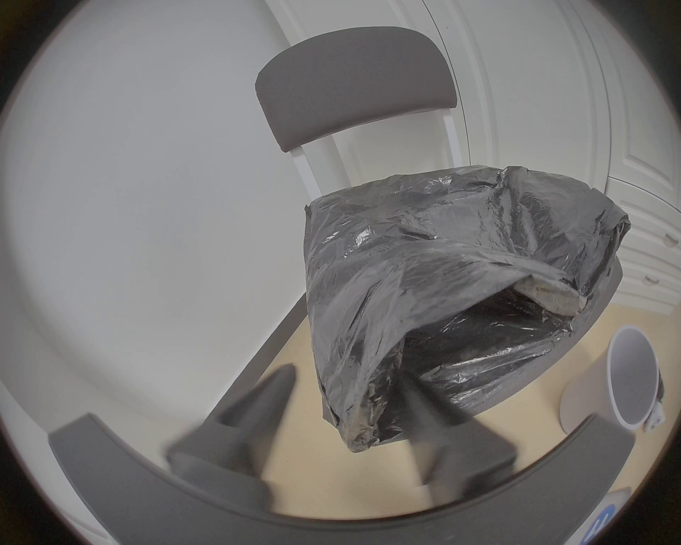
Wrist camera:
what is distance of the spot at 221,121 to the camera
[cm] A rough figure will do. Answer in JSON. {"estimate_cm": 41}
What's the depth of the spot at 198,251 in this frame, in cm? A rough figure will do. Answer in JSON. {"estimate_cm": 47}
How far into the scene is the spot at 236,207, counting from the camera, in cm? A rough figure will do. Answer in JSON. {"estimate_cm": 54}
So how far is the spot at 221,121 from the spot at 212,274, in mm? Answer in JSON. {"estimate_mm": 495}
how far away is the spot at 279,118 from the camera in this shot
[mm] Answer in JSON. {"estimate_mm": 258}
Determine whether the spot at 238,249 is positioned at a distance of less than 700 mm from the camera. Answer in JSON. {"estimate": true}
